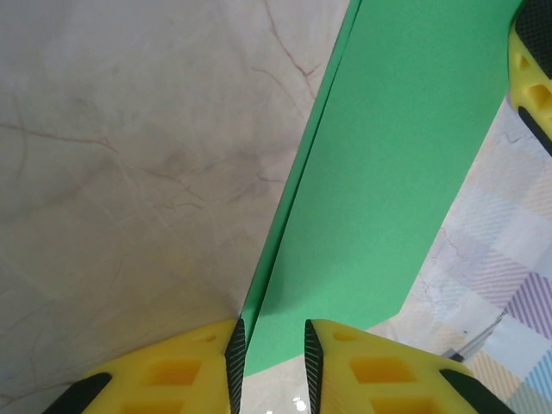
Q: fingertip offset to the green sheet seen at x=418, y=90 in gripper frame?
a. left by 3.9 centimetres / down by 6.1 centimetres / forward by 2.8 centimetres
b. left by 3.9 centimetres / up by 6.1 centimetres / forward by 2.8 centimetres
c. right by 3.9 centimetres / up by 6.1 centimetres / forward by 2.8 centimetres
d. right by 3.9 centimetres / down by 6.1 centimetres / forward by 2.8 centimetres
c.
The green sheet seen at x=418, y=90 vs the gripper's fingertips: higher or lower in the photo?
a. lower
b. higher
b.
